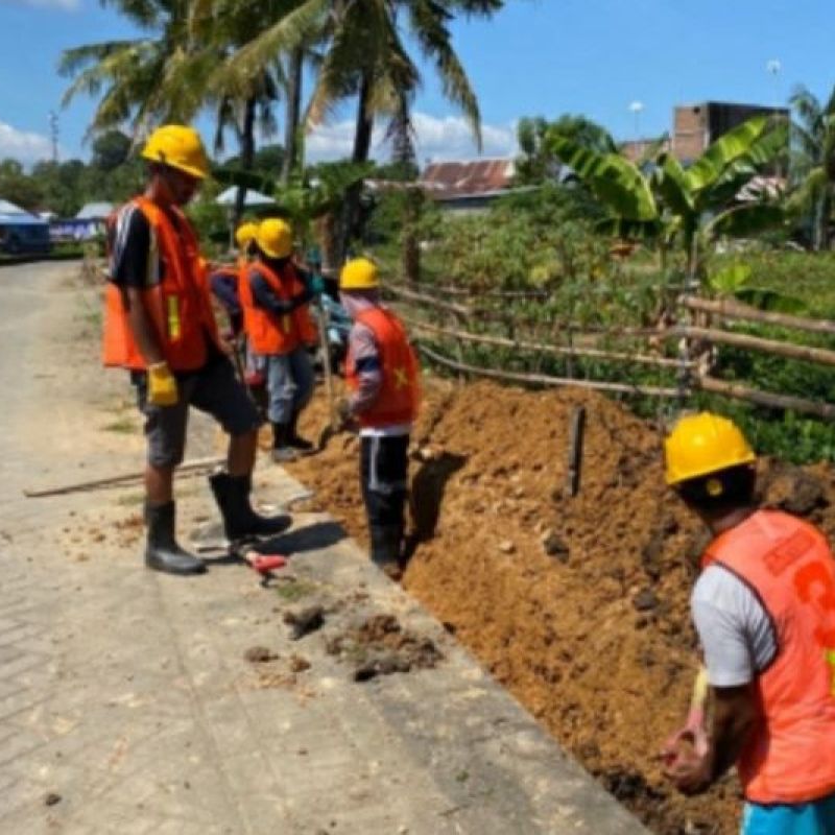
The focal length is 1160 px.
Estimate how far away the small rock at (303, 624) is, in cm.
464.1
